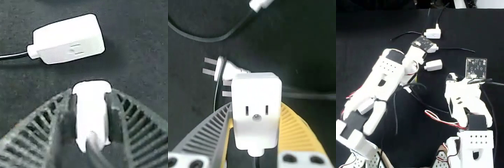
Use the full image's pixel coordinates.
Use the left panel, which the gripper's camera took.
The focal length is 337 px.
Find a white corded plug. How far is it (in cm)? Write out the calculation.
Location: (91, 120)
Opposite edges: (75, 117), (107, 115)
Size in the image = √((107 - 75)² + (117 - 115)²) = 32 px
Real size ≈ 1.2 cm
Distance = focal length × real size / size in the image = 337 × 1.2 / 32 = 12.6 cm
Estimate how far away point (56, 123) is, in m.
0.108
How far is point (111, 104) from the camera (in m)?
0.122
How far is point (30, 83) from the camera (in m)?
0.252
